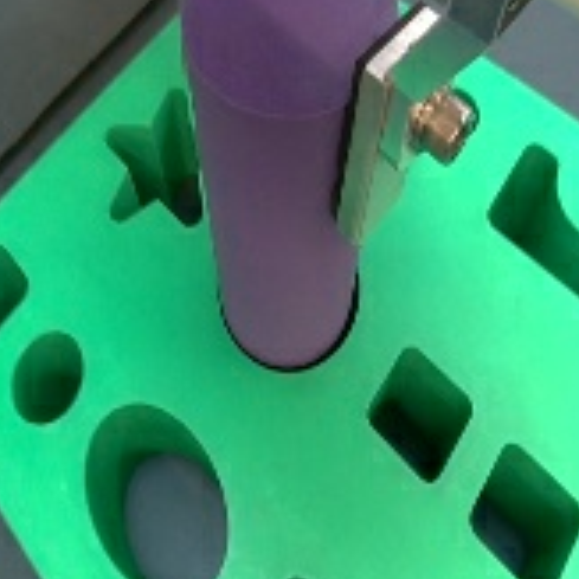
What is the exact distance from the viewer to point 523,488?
19.8 centimetres

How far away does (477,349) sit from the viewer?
198 millimetres

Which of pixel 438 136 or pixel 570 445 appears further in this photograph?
pixel 570 445

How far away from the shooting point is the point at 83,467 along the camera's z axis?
18.4 cm

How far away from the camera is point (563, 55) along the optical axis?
308 mm

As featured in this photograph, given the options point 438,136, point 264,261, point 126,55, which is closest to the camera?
point 438,136

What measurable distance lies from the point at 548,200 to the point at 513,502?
0.294ft

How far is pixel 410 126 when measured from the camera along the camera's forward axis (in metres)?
0.107

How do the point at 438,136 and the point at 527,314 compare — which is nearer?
the point at 438,136

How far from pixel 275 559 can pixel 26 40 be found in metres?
0.238

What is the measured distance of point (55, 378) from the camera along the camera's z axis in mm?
216

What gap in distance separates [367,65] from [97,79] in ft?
0.797

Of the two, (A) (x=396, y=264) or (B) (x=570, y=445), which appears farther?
(A) (x=396, y=264)

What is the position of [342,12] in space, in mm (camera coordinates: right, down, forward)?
(12, -46, 121)

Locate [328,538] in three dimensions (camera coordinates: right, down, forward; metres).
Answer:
(0.012, 0.057, 0.176)

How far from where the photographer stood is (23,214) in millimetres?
219

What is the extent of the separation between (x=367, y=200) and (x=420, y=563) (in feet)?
0.308

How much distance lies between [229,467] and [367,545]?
47 millimetres

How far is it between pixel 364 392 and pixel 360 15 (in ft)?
0.333

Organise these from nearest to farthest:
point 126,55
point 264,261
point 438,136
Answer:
point 438,136 → point 264,261 → point 126,55

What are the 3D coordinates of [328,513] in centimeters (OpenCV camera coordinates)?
(1.2, 5.2, 17.9)

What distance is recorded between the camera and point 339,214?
0.435ft

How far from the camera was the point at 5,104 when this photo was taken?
11.04 inches
